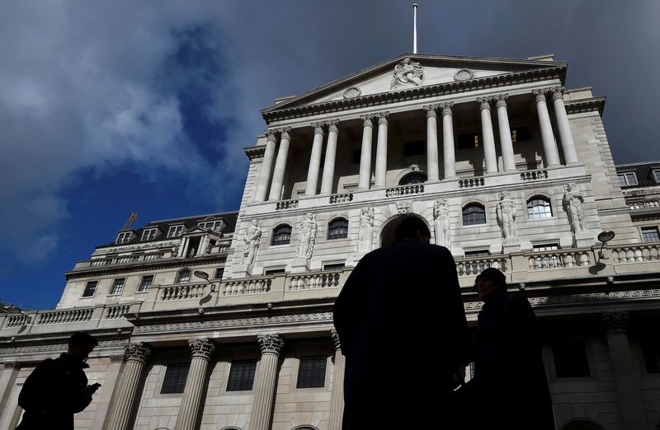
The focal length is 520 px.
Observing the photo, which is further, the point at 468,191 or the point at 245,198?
the point at 245,198

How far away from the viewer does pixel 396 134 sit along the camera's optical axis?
38750 millimetres

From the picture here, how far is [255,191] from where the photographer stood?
37406mm

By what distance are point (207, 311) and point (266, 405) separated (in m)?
5.83

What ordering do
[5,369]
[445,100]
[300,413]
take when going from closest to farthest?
[300,413]
[5,369]
[445,100]

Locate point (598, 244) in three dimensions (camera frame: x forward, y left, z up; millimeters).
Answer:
(23875, -12428, -1355)

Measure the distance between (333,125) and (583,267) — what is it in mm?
20800

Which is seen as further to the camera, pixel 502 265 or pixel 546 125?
pixel 546 125

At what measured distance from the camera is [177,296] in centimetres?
2781

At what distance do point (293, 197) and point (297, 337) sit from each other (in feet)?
49.9

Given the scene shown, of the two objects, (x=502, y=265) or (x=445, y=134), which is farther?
(x=445, y=134)

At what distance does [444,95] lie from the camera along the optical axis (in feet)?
119

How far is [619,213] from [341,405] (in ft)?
66.5

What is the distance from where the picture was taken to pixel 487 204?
29.9 meters

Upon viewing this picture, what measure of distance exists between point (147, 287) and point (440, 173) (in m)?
32.0

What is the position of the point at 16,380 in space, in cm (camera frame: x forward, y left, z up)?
(2931, 1784, -940)

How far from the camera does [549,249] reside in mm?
25516

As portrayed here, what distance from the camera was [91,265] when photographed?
5578 cm

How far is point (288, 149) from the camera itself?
39031 mm

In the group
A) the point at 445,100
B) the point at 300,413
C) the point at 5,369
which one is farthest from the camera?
the point at 445,100

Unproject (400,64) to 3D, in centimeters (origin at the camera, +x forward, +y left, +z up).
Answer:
(3909, -535, 1141)

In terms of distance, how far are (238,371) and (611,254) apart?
18010 mm

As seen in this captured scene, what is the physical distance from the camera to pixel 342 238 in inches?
1243
